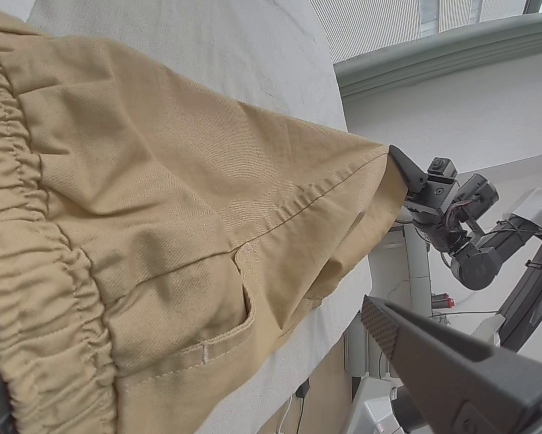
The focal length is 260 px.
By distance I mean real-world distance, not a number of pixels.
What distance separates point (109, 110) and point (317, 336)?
0.459 metres

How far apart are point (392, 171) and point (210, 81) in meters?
0.246

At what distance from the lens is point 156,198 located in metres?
0.114

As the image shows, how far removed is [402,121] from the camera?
183.0cm

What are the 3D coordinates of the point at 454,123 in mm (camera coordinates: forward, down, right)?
(1673, -642, 1407)

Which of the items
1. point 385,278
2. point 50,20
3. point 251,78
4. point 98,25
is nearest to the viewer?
point 50,20

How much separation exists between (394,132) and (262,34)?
1.804 m

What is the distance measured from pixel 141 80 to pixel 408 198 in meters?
0.350

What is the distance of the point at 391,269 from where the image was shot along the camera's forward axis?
8.636ft

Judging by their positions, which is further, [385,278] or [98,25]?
[385,278]

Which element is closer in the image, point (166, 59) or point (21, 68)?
point (21, 68)

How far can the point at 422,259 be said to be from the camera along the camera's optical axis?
212.9cm

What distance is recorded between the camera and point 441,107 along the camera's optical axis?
1.699 meters

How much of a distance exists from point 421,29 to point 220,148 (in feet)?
6.373

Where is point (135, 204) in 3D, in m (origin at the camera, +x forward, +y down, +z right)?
(0.105, -0.004, -0.059)

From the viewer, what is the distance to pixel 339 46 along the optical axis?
4.954ft

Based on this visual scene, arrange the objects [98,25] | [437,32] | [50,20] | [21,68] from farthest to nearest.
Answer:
[437,32], [98,25], [50,20], [21,68]

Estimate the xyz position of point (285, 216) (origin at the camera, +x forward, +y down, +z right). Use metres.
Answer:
(0.225, 0.000, 0.013)

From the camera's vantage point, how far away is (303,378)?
37.4cm

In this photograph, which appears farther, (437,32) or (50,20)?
(437,32)

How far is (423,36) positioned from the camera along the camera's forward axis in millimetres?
1392

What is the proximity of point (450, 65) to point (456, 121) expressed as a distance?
1.380ft

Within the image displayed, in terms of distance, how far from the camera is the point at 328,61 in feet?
3.385
